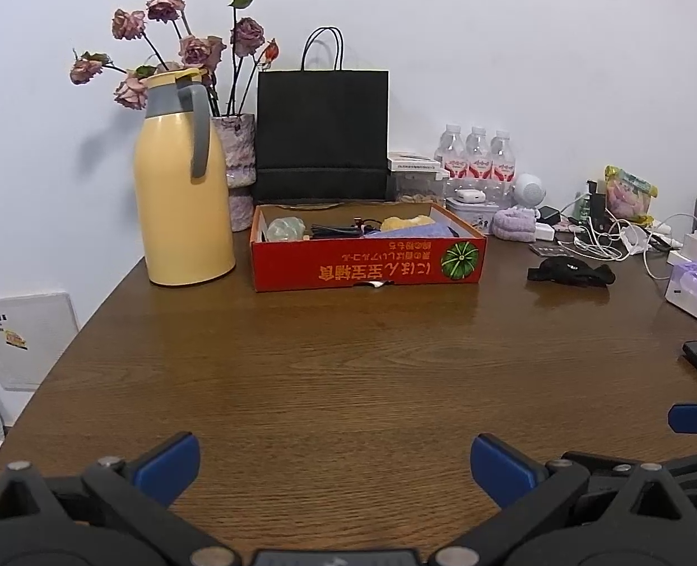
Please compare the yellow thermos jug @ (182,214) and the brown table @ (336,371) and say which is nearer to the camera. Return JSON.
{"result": "brown table"}
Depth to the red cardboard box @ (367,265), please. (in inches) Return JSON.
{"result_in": 22.0}
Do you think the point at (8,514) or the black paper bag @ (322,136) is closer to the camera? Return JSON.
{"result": "point at (8,514)"}
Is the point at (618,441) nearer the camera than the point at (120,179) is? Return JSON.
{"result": true}
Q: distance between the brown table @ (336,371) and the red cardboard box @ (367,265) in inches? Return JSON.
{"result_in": 8.0}
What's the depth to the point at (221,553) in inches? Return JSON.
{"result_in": 2.2}
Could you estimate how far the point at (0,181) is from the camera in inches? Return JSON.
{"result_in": 31.2}
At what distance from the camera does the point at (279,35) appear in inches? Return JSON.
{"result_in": 30.4}
